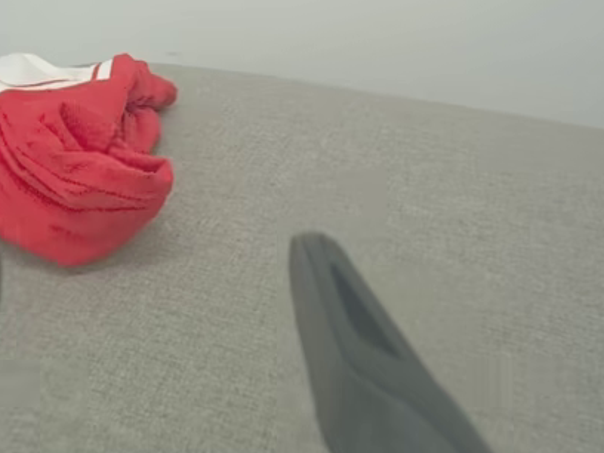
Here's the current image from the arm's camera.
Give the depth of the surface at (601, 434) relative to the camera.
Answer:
270 millimetres.
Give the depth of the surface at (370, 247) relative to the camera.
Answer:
347 millimetres.
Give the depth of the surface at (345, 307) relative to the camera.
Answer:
90 millimetres.
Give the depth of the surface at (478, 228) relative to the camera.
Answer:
372 millimetres.
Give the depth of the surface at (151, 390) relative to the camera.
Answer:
265 millimetres.
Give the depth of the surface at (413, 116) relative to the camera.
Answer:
502 millimetres.
